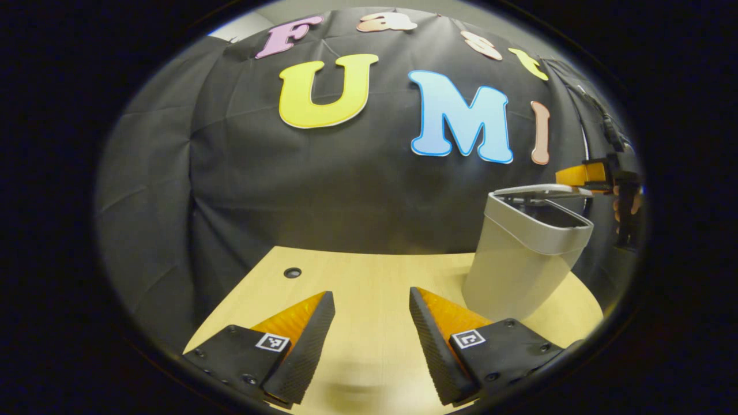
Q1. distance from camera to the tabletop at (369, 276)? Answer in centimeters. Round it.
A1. Close to 51 centimeters.

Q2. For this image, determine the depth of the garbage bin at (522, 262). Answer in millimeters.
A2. The garbage bin at (522, 262) sits about 211 millimeters away.

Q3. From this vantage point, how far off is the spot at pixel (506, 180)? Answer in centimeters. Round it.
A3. Maybe 50 centimeters.

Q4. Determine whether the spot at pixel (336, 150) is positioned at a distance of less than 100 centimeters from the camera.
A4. Yes

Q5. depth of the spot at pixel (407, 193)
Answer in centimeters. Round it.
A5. The camera is 54 centimeters from the spot at pixel (407, 193).

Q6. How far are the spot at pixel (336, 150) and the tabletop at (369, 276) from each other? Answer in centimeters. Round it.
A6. Just about 44 centimeters.

